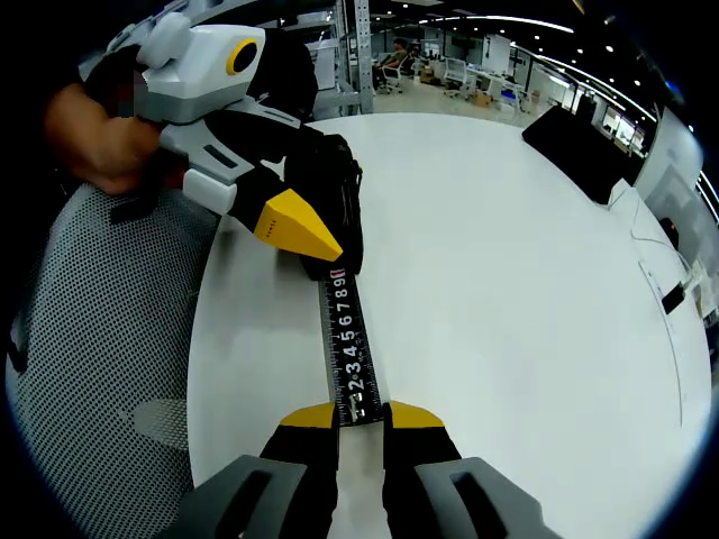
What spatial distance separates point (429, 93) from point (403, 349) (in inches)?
167.74

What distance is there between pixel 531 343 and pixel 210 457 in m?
0.24

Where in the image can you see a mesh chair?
[102,338]

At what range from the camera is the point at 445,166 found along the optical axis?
0.26 m

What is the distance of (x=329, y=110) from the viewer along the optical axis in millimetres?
1017

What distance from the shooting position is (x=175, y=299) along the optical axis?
18.0 centimetres

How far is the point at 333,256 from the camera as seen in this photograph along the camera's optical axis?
137 millimetres

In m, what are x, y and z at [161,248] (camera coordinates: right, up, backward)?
(-0.201, 0.035, -0.174)

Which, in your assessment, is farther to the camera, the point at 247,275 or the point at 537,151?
the point at 537,151

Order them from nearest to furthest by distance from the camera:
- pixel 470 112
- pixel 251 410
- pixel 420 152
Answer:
pixel 251 410 < pixel 420 152 < pixel 470 112

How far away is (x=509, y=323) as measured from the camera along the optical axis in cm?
14.8

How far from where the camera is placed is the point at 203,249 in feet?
0.74

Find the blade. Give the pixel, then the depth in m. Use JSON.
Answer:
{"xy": [346, 338], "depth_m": 0.125}

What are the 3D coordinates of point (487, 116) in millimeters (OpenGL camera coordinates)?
(1712, 2291, -2315)

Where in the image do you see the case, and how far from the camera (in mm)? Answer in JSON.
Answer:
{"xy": [334, 191], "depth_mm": 148}

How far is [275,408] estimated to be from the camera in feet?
0.42

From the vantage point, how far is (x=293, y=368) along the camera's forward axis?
14.3 cm

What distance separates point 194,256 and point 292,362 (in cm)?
17.4

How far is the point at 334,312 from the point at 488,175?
26.1 centimetres

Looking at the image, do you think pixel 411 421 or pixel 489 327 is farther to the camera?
pixel 489 327
